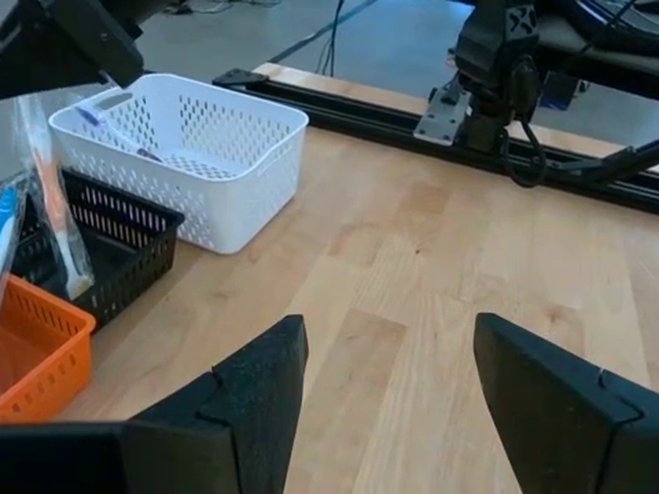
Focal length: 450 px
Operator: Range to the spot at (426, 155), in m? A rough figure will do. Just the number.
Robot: 0.56
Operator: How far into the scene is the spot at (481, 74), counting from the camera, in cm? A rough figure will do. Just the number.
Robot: 48
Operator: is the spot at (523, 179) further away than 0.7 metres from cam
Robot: No
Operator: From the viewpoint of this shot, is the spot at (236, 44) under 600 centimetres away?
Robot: Yes
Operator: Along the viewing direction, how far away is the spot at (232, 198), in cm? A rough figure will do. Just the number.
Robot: 35
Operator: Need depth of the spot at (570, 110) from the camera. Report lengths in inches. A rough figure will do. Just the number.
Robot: 112
